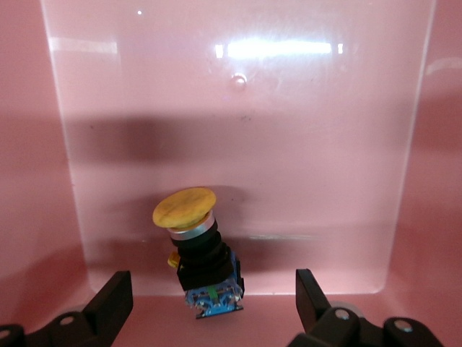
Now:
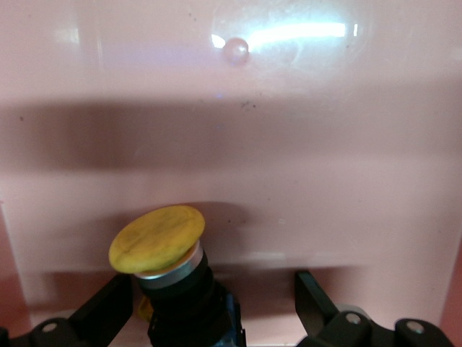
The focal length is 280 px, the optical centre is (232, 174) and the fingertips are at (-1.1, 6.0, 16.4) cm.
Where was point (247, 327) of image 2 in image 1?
[245, 277]
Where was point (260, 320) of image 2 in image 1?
[255, 274]
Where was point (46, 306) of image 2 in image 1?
[99, 263]
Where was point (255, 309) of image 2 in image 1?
[252, 265]
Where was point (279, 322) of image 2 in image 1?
[269, 276]
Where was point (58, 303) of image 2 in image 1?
[107, 260]
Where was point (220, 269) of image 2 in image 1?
[226, 234]
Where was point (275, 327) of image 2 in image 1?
[266, 280]
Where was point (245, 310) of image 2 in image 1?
[244, 266]
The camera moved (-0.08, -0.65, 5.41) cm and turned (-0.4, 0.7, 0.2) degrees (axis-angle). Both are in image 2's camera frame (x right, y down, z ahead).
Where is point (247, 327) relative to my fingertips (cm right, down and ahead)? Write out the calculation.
Same point in image 1: (245, 277)
Lens distortion: small
Corrected for the turn = (245, 277) rotated by (0.4, -0.7, -0.2) degrees = (242, 275)
Disparity in y = 275 − 327 = -52 px
Pixels from centre = 275 − 174 = 101 px
Depth = (focal length × move down − pixels from centre × move ahead) ÷ disparity = (280 × (-0.65) − 101 × 5.41) ÷ (-52) = (-182 − 546.41) ÷ (-52) = -728.41 ÷ (-52) = 14.0 cm
Right of the camera = (x − centre x) × depth ÷ focal length = (247 − 232) × 14.0 ÷ 280 = 0.8 cm
Down from the camera = (y − centre y) × depth ÷ focal length = (327 − 174) × 14.0 ÷ 280 = 7.7 cm
Offset = (right, down, depth) − fingertips = (0.8, 7.7, 14.0) − (-1.1, 6.0, 16.4) = (1.9, 1.7, -2.4) cm
If I closed now, would that point be between the fingertips? maybe
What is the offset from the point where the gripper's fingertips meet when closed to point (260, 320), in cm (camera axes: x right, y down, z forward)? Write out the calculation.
Same point in image 1: (255, 274)
Lens distortion: small
Corrected for the turn = (255, 274) rotated by (0.4, -0.7, -0.2) degrees = (252, 272)
Disparity in y = 272 − 320 = -48 px
Pixels from centre = 272 − 174 = 98 px
Depth = (focal length × move down − pixels from centre × move ahead) ÷ disparity = (280 × (-0.65) − 98 × 5.41) ÷ (-48) = (-182 − 530.18) ÷ (-48) = -712.18 ÷ (-48) = 14.8 cm
Right of the camera = (x − centre x) × depth ÷ focal length = (260 − 232) × 14.8 ÷ 280 = 1.5 cm
Down from the camera = (y − centre y) × depth ÷ focal length = (320 − 174) × 14.8 ÷ 280 = 7.7 cm
Offset = (right, down, depth) − fingertips = (1.5, 7.7, 14.8) − (-1.1, 6.0, 16.4) = (2.6, 1.7, -1.6) cm
If I closed now, would that point be between the fingertips? maybe
